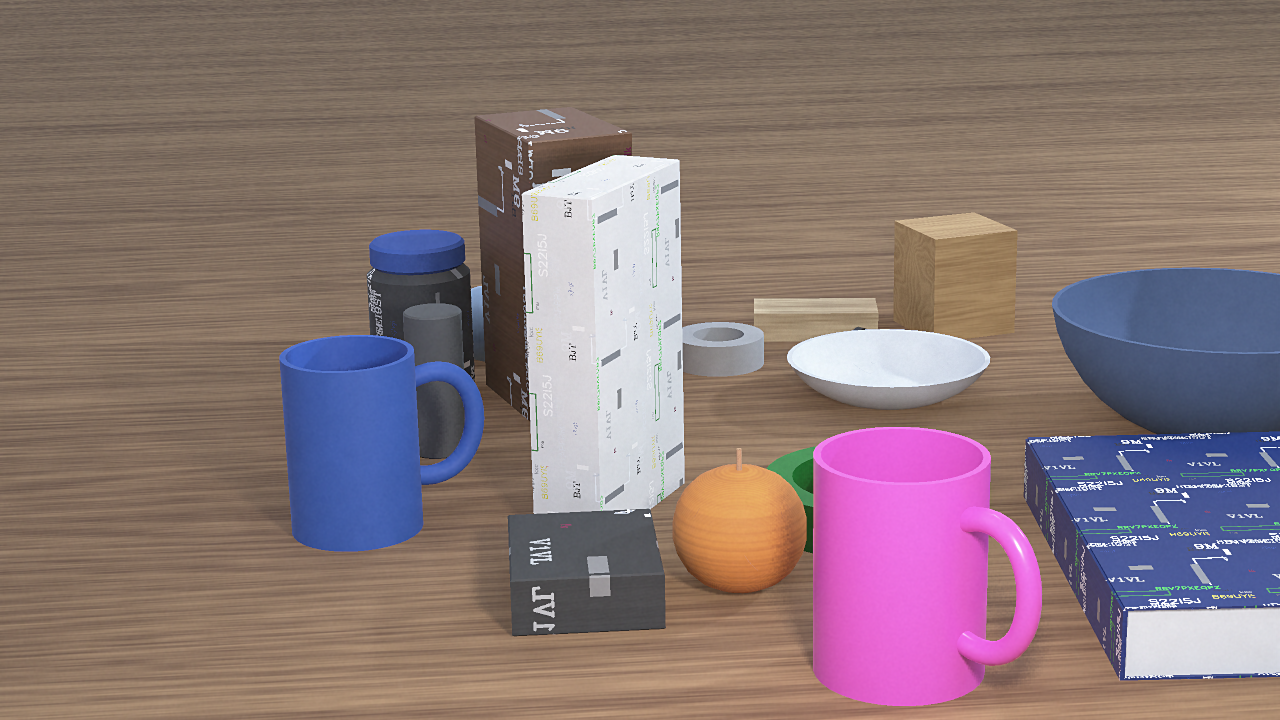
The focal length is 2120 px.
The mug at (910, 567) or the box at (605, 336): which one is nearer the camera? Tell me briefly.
The mug, I think.
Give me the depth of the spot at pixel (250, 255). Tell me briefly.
About 163.2cm from the camera.
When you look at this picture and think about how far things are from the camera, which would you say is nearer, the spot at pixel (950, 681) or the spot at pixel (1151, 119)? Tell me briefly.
Going with the spot at pixel (950, 681).
